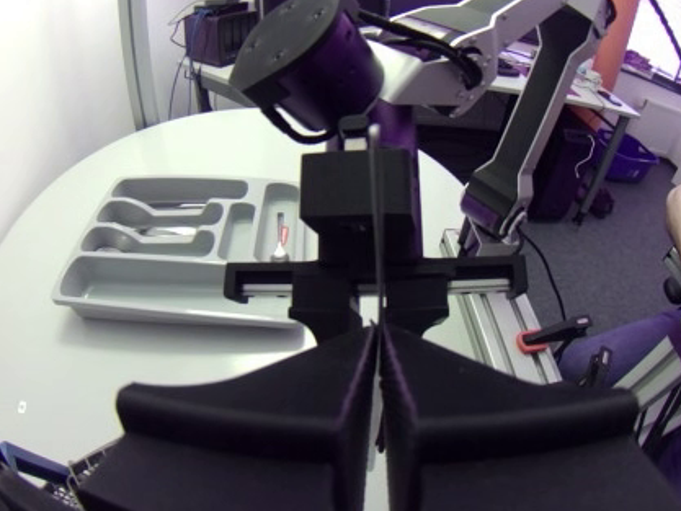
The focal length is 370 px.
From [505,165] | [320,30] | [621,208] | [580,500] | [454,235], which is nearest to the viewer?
[580,500]

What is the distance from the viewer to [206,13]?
107.3 cm

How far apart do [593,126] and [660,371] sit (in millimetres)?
1801

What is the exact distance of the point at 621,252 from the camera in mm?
1611

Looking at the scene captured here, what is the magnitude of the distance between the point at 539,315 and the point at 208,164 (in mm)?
1320

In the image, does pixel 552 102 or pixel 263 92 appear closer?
pixel 263 92

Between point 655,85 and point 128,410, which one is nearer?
point 128,410

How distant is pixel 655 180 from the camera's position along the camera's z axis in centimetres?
224.5

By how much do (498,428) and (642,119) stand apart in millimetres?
3490

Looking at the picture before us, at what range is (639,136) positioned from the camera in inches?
90.86

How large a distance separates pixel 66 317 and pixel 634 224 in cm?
264.7

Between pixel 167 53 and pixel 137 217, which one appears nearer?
pixel 137 217

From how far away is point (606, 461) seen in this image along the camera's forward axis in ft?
0.108

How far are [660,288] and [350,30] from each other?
2.131m

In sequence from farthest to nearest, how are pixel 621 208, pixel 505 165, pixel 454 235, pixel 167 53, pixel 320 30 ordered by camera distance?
pixel 621 208 > pixel 167 53 > pixel 454 235 > pixel 505 165 > pixel 320 30

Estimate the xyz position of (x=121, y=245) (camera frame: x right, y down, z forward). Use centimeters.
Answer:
(-35.4, -1.1, 52.3)

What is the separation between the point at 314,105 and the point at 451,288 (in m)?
0.112

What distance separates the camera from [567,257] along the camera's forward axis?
1.575 m

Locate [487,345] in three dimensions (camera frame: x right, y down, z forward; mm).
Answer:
(171, 108, 404)

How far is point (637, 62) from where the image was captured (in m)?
1.913

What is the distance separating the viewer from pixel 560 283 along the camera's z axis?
4.782 feet

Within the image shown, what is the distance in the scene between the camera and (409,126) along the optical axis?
0.201m

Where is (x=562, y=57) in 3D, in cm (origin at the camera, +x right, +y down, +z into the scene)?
(24.6, -22.2, 31.8)
